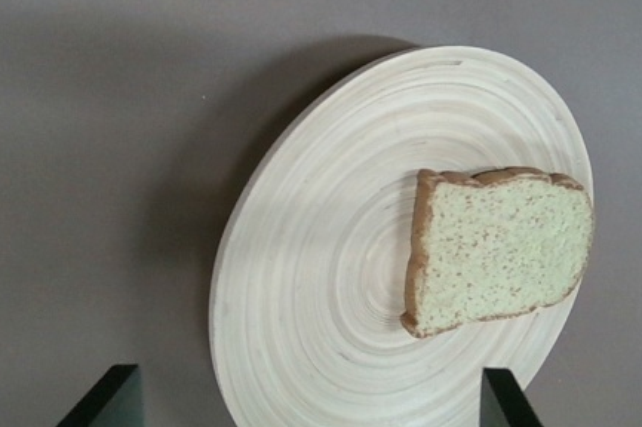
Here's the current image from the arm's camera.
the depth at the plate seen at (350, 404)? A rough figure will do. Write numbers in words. fifteen inches
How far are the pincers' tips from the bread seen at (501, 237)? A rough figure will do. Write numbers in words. ten inches
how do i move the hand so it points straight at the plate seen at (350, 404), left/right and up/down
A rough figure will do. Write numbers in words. right zero inches, down four inches
